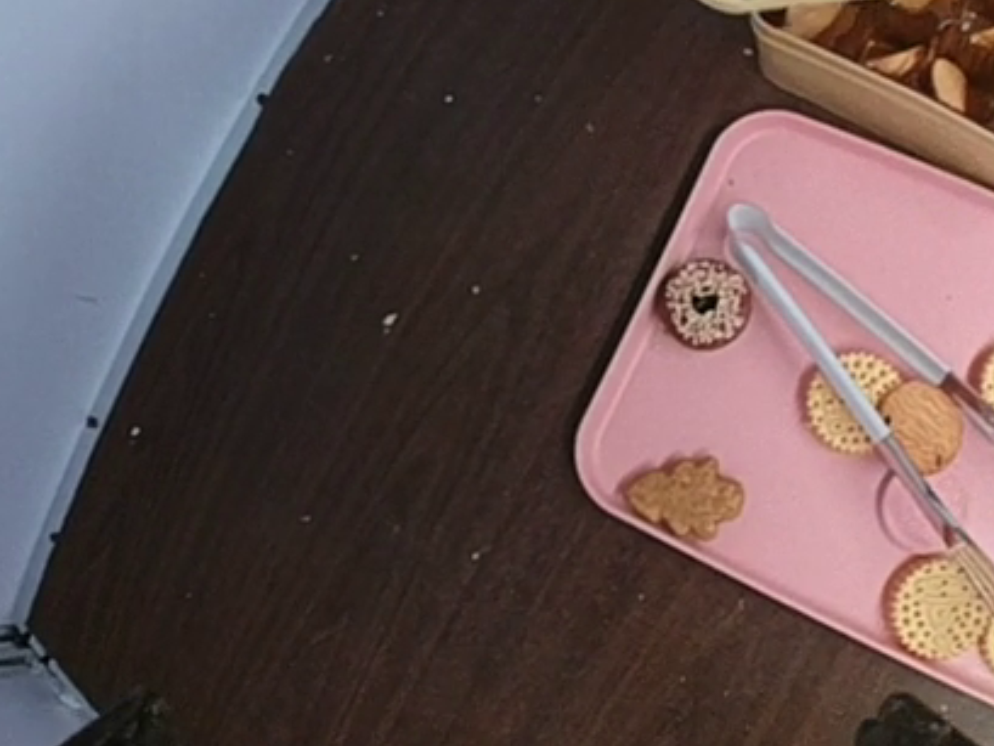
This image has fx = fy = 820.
Question: Which is smaller in the real world: the tan cookie at (681, 496) or the pink tray at (973, 268)?
Answer: tan cookie

Question: Which side of the image would the tan cookie at (681, 496) move toward on its way to the pink tray at (973, 268), the left or the right?
Answer: right

Question: The tan cookie at (681, 496) is the goal: which vertical direction on screen gets the pink tray at (973, 268) there?
Answer: down

